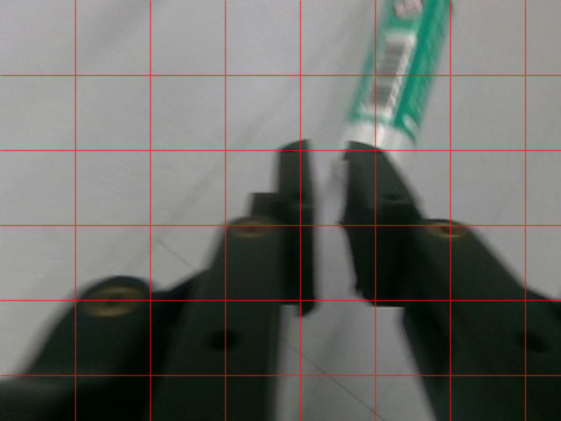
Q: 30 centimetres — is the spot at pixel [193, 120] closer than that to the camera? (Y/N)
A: Y.
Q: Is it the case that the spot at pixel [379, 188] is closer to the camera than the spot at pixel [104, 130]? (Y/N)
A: Y.
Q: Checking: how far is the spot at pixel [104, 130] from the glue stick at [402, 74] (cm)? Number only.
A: 10.5
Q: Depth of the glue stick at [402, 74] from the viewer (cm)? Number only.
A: 12.4
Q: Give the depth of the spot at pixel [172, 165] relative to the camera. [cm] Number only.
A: 13.6
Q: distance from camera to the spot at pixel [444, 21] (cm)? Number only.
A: 13.0
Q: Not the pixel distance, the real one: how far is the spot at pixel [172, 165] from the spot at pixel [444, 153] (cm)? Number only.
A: 10.2
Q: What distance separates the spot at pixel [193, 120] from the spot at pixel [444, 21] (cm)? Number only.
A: 9.6
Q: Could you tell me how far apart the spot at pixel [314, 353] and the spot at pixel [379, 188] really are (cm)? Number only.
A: 6.8
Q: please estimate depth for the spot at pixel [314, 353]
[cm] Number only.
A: 12.5
